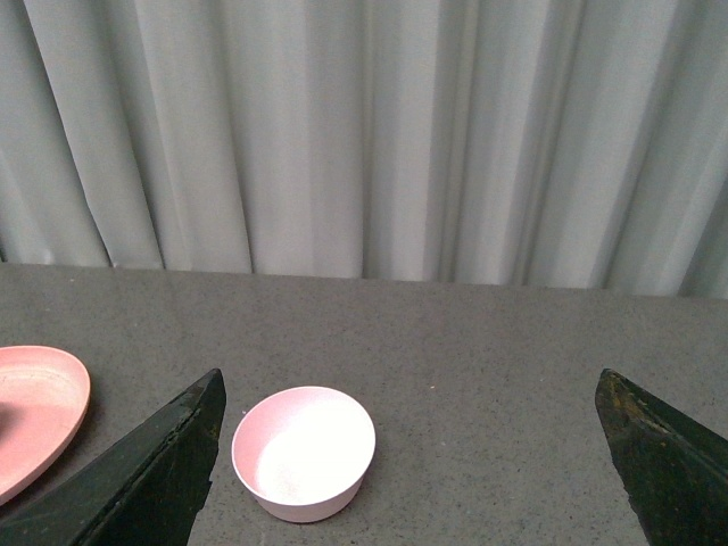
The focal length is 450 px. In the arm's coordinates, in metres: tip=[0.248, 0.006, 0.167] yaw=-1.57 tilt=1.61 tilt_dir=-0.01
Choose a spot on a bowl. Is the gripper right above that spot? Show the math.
Bowl: pixel (304, 452)
Going straight down, the gripper lands: below the image
Offset right in the image: about -0.070 m
Offset up in the image: about 0.228 m
Image right, in the arm's axes = (cos(yaw), sin(yaw)) = (cos(-1.57), sin(-1.57)) = (0.001, -1.000)
Image up, in the arm's axes = (-sin(yaw), cos(yaw)) = (1.000, 0.001)
Move = offset right * image right + offset up * image up = -0.070 * (0.001, -1.000) + 0.228 * (1.000, 0.001) = (0.228, 0.070) m
Target = tip + move = (0.248, 0.006) + (0.228, 0.070) = (0.476, 0.076) m
Length of the move = sqrt(0.228^2 + 0.070^2) = 0.239 m
Lined up (within 0.02 m)? 0.239 >= 0.02, so no
